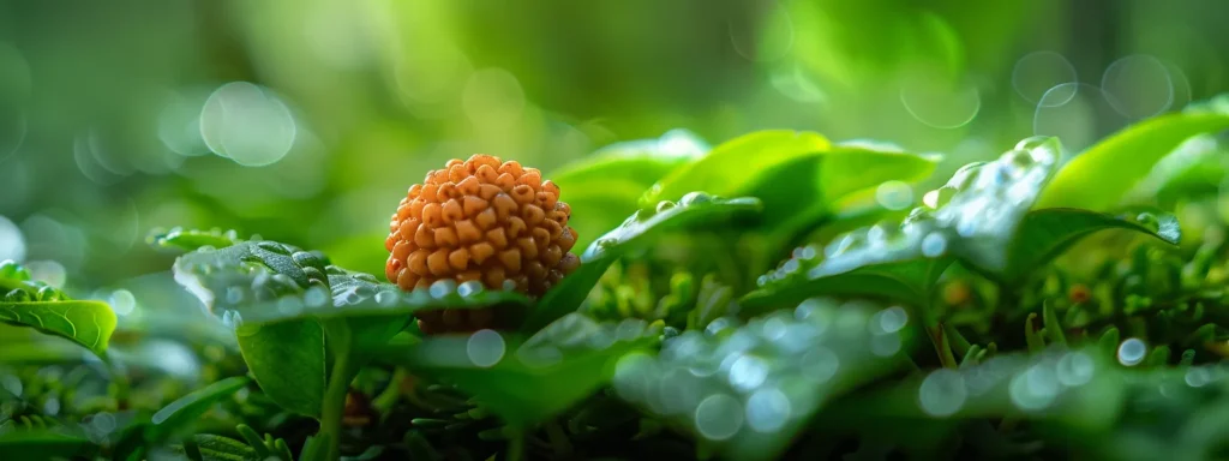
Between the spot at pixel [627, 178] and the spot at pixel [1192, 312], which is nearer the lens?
the spot at pixel [1192, 312]
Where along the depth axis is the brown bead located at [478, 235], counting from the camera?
87 mm
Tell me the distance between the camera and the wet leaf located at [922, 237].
73 mm
